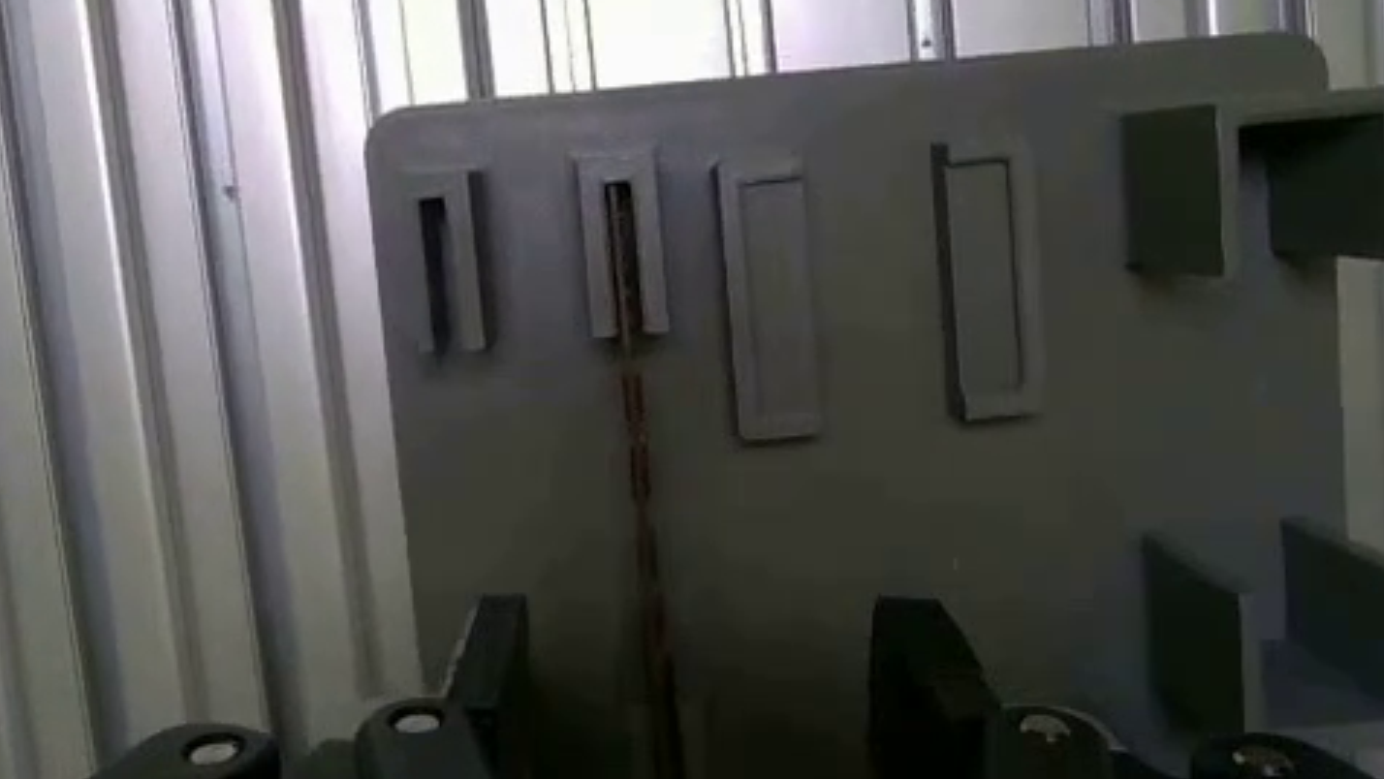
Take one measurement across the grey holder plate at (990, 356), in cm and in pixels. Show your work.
True span: about 20.4 cm
Opposite edges: (410, 539), (1337, 459)
Apparent span = sqrt((1337 - 410)^2 + (539 - 459)^2) = 930 px
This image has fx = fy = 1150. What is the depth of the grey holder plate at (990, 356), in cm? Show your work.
Depth = focal length * true span / apparent span = 1150 * 20.4 / 930 = 25.2 cm
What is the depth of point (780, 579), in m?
0.249
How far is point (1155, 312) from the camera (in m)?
0.246
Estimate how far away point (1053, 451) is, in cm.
24.8
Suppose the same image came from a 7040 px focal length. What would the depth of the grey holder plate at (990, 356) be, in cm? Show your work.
Depth = focal length * true span / apparent span = 7040 * 20.4 / 930 = 154.4 cm
